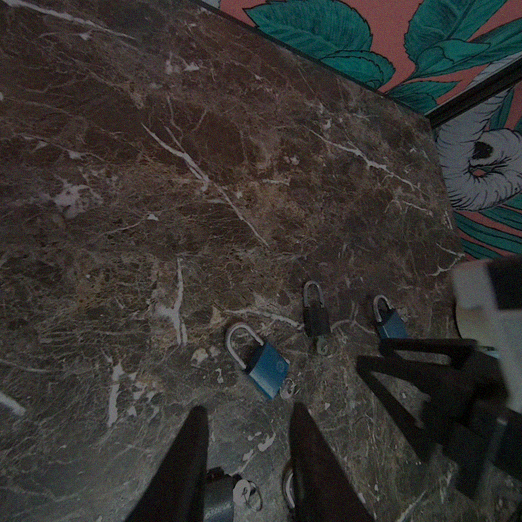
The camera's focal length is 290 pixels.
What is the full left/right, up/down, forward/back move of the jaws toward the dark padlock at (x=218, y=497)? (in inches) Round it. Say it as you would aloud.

Left one inch; down seven inches; forward two inches.

